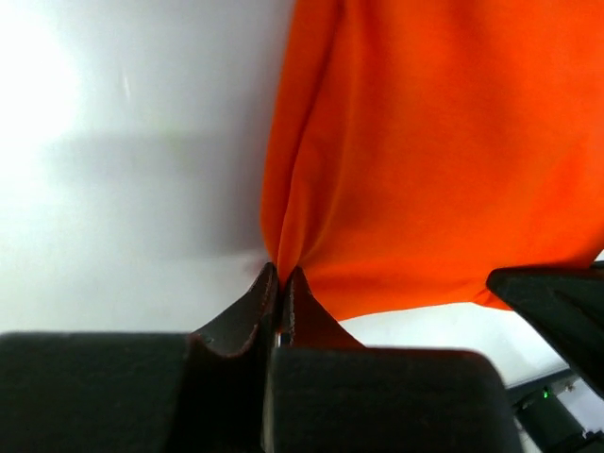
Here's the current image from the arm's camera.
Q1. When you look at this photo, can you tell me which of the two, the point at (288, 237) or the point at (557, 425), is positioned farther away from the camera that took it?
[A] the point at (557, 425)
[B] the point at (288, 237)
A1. A

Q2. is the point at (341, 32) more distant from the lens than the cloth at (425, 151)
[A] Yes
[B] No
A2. B

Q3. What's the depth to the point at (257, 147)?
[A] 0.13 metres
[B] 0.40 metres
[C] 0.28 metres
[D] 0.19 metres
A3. A

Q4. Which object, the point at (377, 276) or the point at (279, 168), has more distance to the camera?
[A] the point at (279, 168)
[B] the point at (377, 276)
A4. B

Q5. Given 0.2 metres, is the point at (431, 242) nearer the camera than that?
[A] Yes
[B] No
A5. A

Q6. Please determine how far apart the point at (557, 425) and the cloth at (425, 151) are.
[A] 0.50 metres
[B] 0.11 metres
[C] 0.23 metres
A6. A

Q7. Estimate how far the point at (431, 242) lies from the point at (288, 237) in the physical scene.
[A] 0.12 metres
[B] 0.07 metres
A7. B

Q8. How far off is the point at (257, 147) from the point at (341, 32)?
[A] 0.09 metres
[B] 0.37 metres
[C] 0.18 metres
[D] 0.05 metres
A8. D

